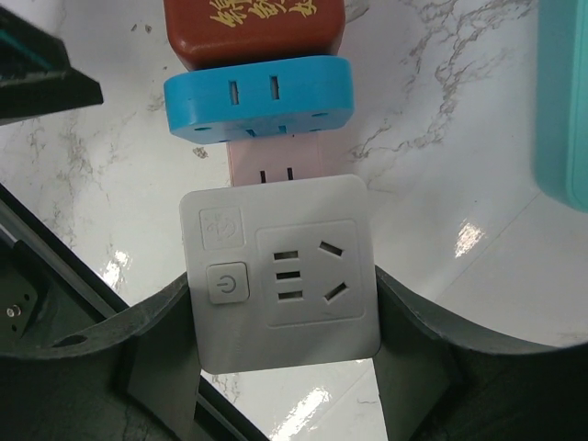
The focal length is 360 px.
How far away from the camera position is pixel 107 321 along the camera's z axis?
8.7 centimetres

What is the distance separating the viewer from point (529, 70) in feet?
0.538

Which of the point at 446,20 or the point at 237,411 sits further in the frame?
the point at 237,411

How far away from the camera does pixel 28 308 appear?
307 mm

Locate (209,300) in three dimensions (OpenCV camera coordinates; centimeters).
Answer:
(-2.6, 2.5, 11.3)

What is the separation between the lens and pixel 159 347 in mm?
88

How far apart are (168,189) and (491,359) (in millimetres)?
230

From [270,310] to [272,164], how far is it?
5.4 cm

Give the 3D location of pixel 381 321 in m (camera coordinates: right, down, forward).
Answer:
(0.029, 0.032, 0.115)

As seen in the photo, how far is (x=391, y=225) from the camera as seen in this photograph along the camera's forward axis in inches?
7.82

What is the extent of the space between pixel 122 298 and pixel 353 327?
22.9 centimetres

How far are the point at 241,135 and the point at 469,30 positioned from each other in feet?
0.411

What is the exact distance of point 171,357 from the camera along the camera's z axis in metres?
0.096

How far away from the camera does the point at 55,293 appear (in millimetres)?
306

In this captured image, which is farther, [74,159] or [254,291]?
[74,159]

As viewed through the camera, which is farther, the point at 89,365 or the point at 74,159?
the point at 74,159

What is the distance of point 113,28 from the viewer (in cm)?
23.9

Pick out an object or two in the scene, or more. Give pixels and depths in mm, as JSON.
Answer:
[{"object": "white plug-in adapter", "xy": [280, 285], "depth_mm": 112}, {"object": "pink power strip", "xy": [276, 165], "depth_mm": 135}, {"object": "blue adapter", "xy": [257, 96], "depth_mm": 108}]
